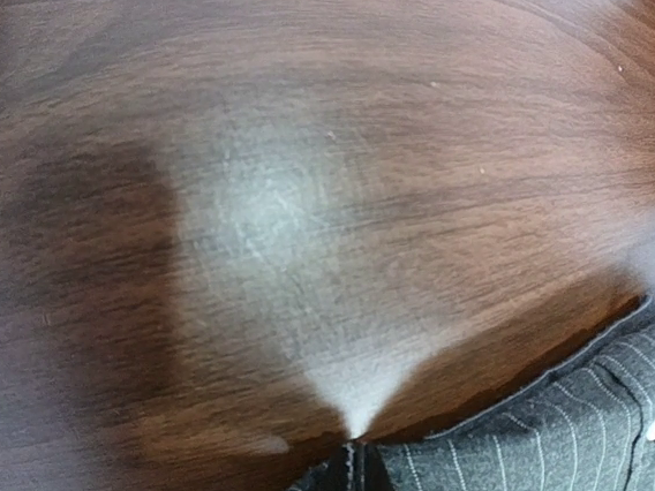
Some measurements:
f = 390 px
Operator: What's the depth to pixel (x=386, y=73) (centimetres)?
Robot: ~9.4cm
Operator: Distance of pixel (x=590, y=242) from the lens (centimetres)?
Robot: ~12.9cm
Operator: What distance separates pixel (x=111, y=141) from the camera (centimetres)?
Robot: ~7.2cm
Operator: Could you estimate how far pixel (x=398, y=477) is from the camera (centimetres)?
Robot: ~8.4cm
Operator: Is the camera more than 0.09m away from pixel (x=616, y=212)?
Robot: yep
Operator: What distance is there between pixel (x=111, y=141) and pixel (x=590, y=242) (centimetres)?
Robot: ~16.1cm
